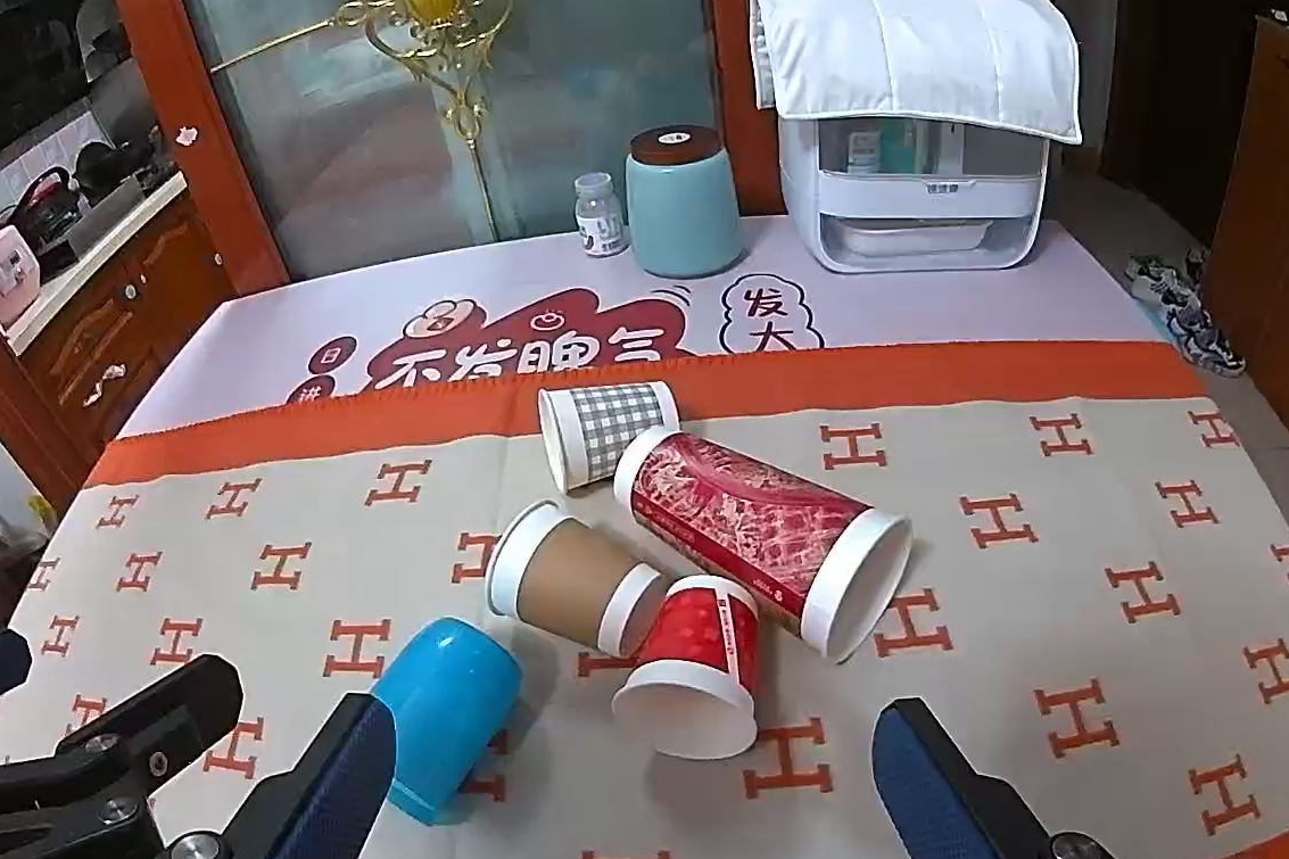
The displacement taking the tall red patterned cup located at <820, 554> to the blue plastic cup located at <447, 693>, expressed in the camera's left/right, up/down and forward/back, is 19.4 cm left, 7.4 cm down and 0.7 cm forward.
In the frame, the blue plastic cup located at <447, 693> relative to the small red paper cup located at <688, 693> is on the left.
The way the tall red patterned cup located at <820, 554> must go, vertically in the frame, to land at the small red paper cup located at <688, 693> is down.
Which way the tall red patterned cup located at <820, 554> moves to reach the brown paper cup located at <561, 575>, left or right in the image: left.
